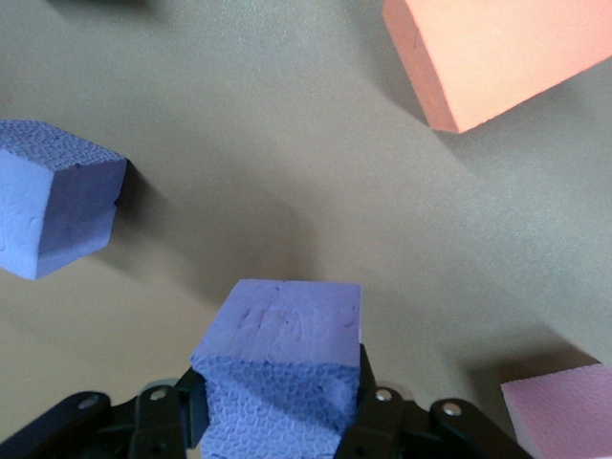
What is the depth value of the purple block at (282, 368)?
12.3 centimetres
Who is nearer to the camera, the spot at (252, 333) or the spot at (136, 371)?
the spot at (252, 333)
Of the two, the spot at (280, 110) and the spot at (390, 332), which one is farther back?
the spot at (390, 332)
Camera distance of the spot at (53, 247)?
18.4 centimetres
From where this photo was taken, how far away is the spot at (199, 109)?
20.3 centimetres
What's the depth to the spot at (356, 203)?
20.9 centimetres
